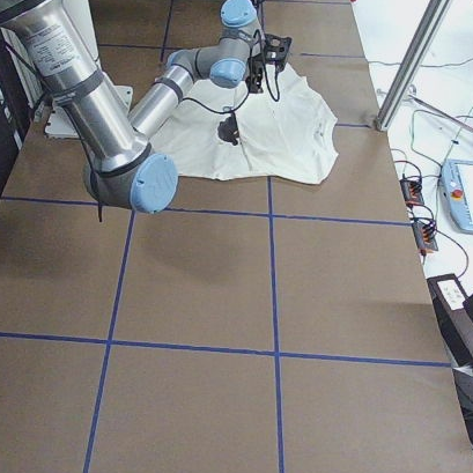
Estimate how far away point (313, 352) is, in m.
1.01
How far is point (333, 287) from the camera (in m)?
1.11
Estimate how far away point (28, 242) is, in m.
1.19
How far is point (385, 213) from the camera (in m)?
1.25
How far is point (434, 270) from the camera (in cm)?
125.2
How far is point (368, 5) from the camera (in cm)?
209.9
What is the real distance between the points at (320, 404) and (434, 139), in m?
1.12
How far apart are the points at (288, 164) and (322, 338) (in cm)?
56.5
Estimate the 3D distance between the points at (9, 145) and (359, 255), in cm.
112.6
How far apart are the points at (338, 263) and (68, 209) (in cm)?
77.4
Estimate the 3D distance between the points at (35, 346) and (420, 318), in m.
0.94
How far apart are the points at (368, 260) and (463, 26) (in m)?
1.55
